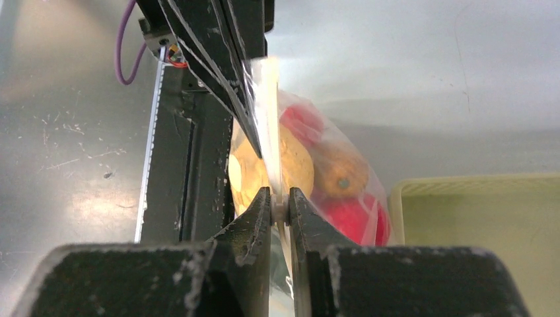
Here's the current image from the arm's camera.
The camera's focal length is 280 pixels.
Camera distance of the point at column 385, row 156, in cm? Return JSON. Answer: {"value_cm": 37.6}
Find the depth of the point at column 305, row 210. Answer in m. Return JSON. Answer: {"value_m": 0.107}
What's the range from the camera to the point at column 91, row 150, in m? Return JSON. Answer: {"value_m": 0.440}
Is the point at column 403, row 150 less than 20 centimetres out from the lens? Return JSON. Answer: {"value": false}
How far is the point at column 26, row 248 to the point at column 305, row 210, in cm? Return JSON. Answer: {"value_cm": 51.4}
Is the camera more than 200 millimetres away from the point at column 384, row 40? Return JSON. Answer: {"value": true}
